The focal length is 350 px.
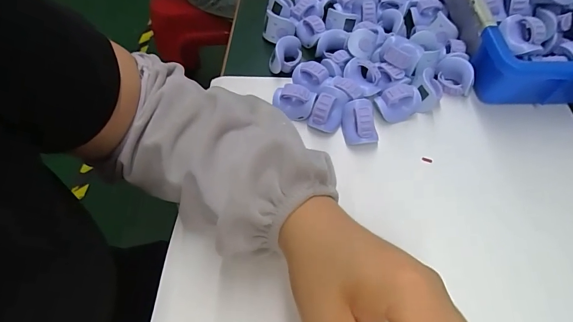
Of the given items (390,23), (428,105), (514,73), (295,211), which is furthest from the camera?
(390,23)

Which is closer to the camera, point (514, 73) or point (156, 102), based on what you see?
point (156, 102)

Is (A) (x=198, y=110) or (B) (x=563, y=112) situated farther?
(B) (x=563, y=112)

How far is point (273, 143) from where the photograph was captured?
0.22 meters

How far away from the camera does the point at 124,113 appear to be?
262 mm

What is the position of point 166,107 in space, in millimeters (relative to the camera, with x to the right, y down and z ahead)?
(-92, -41, 267)

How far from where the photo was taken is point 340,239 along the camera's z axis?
183mm

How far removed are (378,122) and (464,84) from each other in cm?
9.4

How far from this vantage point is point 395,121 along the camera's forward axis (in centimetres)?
34.2

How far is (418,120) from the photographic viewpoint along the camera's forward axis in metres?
0.34

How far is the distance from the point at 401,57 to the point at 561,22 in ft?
0.48

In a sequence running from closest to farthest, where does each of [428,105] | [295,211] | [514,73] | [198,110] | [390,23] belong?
[295,211] → [198,110] → [514,73] → [428,105] → [390,23]

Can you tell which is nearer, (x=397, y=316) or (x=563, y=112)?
(x=397, y=316)

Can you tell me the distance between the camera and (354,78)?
0.34m

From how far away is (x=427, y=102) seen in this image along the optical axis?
13.24 inches

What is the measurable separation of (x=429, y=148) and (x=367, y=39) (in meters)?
0.12

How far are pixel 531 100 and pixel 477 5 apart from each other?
10.7 cm

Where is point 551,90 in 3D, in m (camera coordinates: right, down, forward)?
(0.240, -0.064, 0.317)

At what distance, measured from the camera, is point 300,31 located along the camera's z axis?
1.319ft

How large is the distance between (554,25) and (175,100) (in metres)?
0.35

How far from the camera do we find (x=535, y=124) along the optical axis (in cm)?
33.1

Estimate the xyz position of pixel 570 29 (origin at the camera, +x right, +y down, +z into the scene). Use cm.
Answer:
(26.4, -12.2, 32.5)
